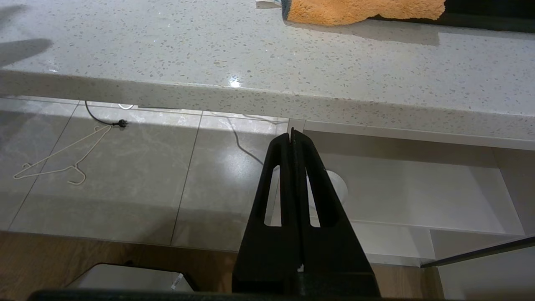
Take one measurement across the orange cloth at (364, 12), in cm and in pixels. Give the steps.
Physical size: about 17.2 cm
Edge pixels: (282, 12), (442, 12)
Size in pixels = 442 - 282 = 160 px
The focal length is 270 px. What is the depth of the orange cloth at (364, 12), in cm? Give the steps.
Distance = focal length * physical size / size in pixels = 270 * 17.2 / 160 = 29.0 cm
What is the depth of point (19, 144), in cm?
123.4
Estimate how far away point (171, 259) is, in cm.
101.6
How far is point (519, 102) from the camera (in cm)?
26.1
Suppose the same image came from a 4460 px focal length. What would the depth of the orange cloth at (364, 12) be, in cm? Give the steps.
Distance = focal length * physical size / size in pixels = 4460 * 17.2 / 160 = 479.4 cm
